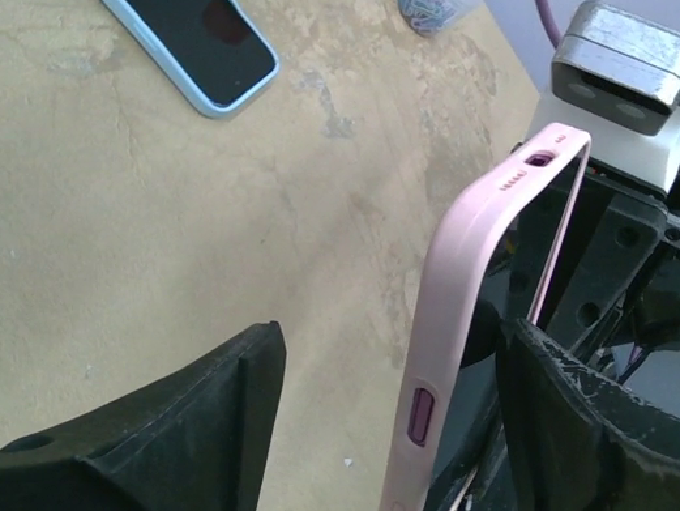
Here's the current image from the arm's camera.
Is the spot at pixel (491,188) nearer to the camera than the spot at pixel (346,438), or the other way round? The spot at pixel (491,188).
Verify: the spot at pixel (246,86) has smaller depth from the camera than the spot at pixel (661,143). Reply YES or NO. NO.
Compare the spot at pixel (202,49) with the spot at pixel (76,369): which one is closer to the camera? The spot at pixel (76,369).
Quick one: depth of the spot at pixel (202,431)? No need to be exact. 10 centimetres.
